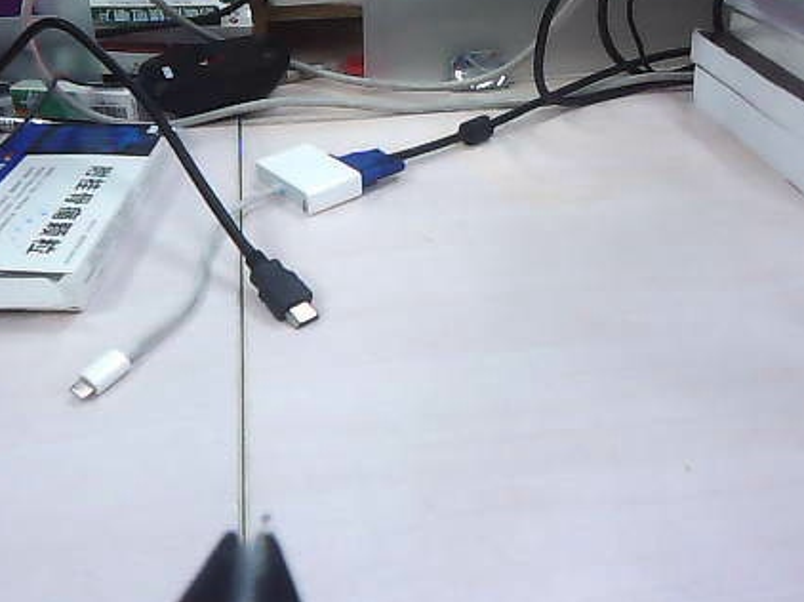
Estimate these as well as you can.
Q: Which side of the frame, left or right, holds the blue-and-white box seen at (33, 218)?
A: left
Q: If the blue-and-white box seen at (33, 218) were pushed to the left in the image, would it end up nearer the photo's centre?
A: no
